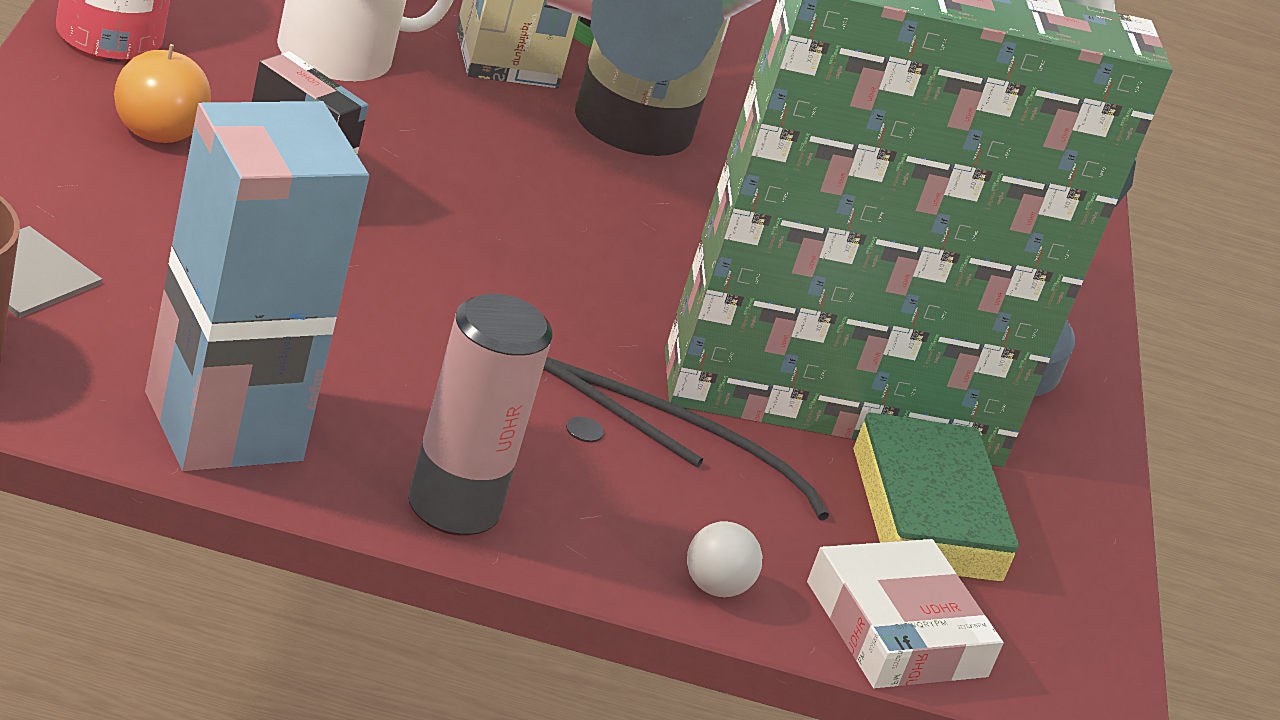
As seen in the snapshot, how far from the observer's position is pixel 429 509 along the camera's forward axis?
1.431 meters

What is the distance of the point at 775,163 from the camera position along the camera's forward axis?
1497mm

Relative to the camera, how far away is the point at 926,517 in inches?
59.76

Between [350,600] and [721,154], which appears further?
[350,600]

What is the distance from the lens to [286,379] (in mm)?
1415

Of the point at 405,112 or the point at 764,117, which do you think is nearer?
the point at 764,117

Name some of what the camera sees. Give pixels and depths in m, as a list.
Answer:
- tile (45,274): 1.533 m

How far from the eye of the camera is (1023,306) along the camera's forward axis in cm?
156.2

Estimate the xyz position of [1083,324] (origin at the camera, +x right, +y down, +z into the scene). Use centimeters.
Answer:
(30.9, -2.5, 180.3)

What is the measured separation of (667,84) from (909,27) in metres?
0.380

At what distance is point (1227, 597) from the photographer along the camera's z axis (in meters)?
2.948

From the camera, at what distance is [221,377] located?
1394 millimetres

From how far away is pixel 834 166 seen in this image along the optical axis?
4.921 feet

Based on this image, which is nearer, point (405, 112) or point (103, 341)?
point (103, 341)

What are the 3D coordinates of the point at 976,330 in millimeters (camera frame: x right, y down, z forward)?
(204, -18, 1571)

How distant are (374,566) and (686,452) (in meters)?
0.226

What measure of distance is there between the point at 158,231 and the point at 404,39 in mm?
342

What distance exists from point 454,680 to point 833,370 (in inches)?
39.95
